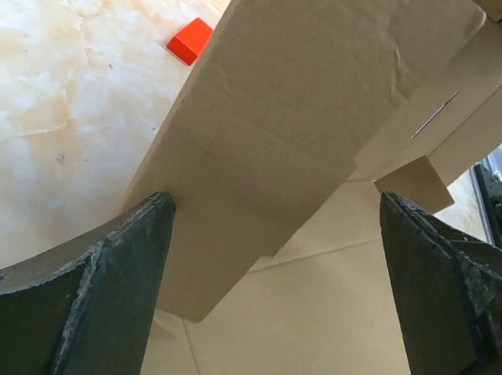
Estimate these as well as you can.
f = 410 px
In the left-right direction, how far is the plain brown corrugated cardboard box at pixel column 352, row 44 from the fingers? right: 2.3 centimeters
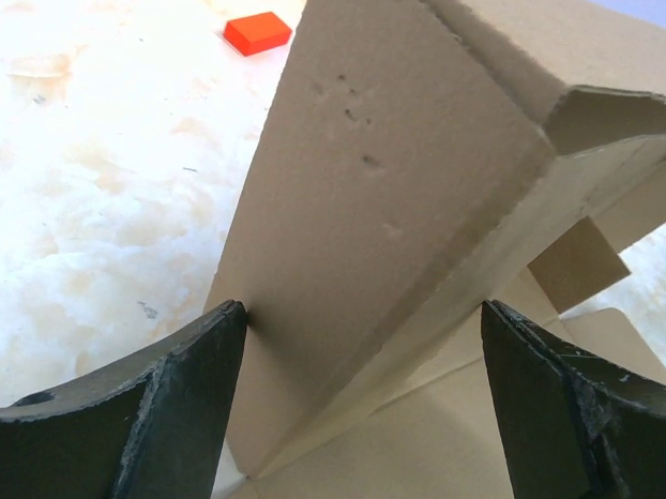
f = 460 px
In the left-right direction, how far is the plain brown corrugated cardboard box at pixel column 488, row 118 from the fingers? right: 1.8 centimeters
